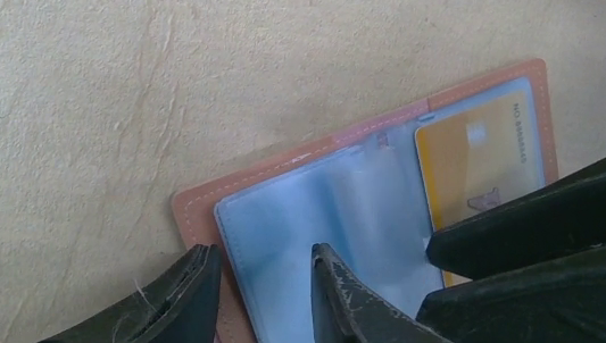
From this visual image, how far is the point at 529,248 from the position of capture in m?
0.16

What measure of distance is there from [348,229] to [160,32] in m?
0.09

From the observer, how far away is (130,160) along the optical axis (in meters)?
0.15

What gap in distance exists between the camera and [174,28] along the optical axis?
0.15 metres

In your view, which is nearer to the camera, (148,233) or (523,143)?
(148,233)

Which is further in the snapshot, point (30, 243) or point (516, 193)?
point (516, 193)

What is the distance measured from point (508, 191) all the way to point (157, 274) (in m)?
0.14

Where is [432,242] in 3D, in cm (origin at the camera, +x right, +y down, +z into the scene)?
(4.5, 2.5, 17.2)

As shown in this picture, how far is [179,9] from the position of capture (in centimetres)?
14.5

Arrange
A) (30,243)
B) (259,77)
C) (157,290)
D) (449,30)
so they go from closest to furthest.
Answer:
(157,290) < (30,243) < (259,77) < (449,30)

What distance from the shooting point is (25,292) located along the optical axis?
0.14 metres

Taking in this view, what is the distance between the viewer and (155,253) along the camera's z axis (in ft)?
0.50

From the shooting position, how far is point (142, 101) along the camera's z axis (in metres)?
0.14

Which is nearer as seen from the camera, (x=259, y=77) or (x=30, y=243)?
(x=30, y=243)

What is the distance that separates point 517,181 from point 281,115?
10.9 cm

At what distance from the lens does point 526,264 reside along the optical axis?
164mm

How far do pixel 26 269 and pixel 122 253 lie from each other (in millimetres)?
27

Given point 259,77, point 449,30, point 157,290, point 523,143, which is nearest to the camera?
point 157,290

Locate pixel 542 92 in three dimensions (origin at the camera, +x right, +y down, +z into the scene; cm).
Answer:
(10.2, -3.4, 21.1)

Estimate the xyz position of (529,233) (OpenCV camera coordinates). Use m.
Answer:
(0.073, 0.020, 0.160)

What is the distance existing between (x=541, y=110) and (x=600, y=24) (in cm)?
5.1

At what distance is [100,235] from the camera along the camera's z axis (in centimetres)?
14.6

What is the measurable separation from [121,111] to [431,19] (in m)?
0.12
